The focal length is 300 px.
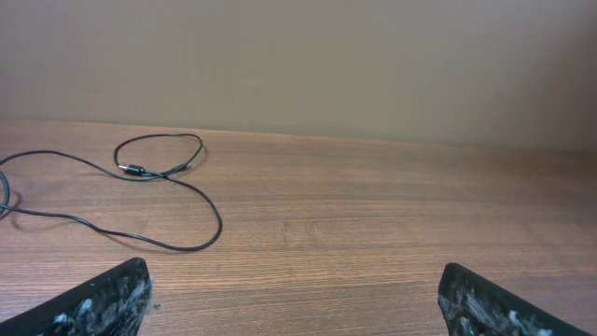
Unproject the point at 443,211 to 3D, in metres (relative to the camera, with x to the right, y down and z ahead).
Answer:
(0.222, 0.065, 0.463)

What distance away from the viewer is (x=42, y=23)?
18.79 inches

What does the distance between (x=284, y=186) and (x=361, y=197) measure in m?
0.118

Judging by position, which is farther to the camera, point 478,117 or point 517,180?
point 478,117

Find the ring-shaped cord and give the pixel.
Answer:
[219, 224]

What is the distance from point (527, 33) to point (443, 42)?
0.188 metres

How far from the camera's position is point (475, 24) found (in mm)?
600

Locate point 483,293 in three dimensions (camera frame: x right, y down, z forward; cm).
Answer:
(4.6, 3.1, 7.5)

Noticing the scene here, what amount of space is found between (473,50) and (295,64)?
14.87 inches

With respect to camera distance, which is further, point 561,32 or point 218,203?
point 561,32

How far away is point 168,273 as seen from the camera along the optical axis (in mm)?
296

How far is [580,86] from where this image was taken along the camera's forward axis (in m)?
0.711

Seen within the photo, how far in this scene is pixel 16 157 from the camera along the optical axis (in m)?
0.426

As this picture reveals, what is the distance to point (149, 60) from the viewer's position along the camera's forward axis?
53.2 cm

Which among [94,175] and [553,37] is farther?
[553,37]

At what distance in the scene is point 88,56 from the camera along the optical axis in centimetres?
51.1

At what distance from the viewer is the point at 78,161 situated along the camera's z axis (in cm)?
44.1

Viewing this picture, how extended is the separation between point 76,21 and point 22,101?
17.7cm
